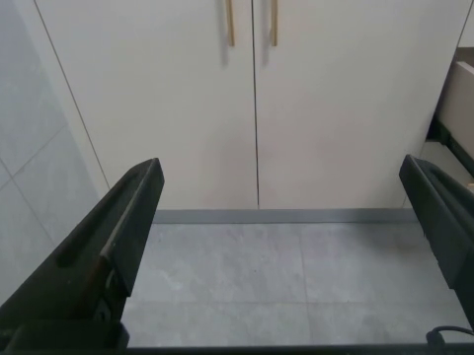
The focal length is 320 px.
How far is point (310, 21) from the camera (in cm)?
61.1
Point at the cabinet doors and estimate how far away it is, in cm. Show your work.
Location: (251, 99)
Edges: (77, 104), (254, 104)
Size in pixels = 254 - 77 = 177 px
Physical size ≈ 40.1 cm
Distance = focal length × physical size / size in pixels = 320 × 40.1 / 177 = 72.5 cm
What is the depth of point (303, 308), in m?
0.831
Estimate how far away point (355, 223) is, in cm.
103.5
